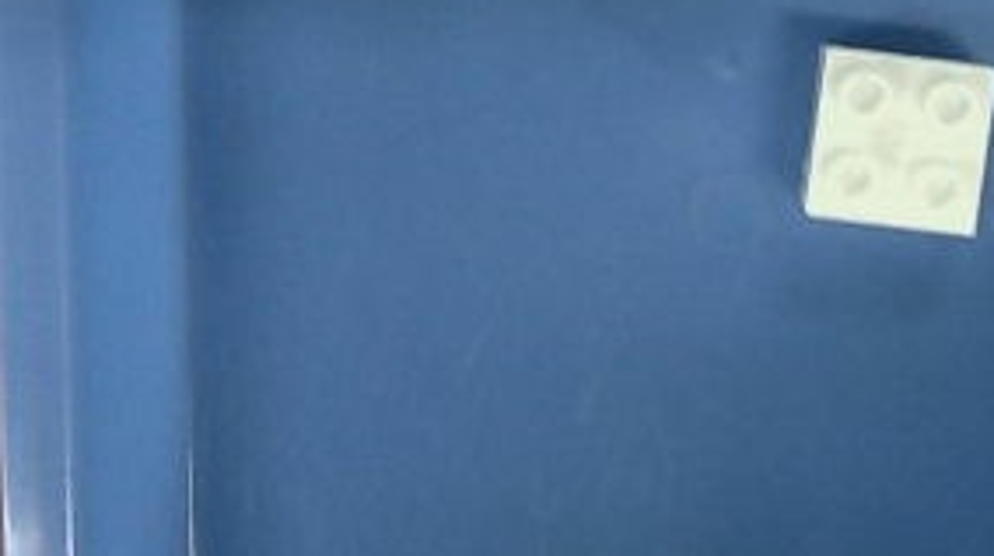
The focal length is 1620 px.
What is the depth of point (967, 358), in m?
0.322
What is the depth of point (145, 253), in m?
0.310
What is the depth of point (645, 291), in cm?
32.1
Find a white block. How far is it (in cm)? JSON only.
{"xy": [901, 134], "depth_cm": 29.9}
